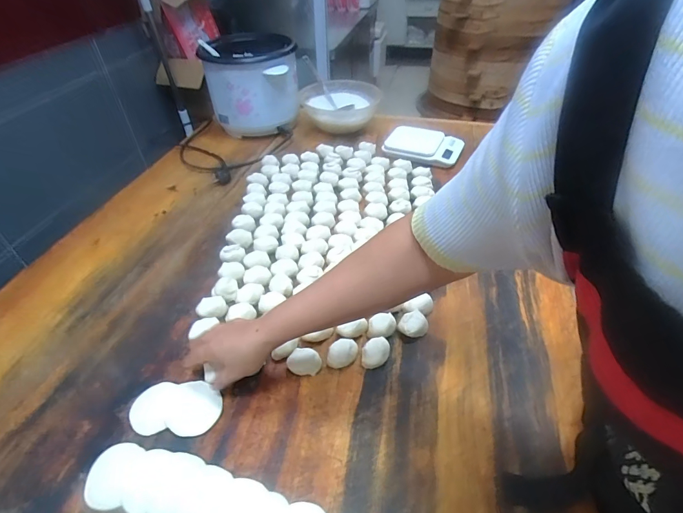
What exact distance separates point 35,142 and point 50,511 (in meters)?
1.462

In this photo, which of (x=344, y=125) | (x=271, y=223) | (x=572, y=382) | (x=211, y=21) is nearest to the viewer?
(x=572, y=382)

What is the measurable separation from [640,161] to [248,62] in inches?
41.62

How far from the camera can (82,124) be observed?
143.1 cm

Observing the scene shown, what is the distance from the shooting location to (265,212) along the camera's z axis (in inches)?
32.07

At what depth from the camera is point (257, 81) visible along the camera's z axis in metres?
1.064

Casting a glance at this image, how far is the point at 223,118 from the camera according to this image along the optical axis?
3.742ft

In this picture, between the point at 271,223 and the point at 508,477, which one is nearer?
the point at 508,477

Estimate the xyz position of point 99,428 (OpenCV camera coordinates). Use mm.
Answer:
(-323, 229, 498)

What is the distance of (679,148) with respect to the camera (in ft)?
0.496

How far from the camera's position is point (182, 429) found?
1.598 ft

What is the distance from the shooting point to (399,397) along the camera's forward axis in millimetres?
523

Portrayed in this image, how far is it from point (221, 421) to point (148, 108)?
1.434 metres

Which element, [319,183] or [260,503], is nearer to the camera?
[260,503]

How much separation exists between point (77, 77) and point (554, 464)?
1701mm

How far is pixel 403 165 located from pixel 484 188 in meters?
0.721

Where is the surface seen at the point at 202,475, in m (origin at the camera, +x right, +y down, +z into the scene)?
(-0.164, 0.258, 0.441)

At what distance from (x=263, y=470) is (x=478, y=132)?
1.125 metres

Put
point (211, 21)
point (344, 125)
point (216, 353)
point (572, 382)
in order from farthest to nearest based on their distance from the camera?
1. point (211, 21)
2. point (344, 125)
3. point (572, 382)
4. point (216, 353)

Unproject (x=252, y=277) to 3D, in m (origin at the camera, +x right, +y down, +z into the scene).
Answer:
(-0.157, 0.037, 0.660)

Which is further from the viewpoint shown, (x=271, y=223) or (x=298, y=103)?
(x=298, y=103)

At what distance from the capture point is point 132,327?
62.6cm

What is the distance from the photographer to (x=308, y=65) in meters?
1.302
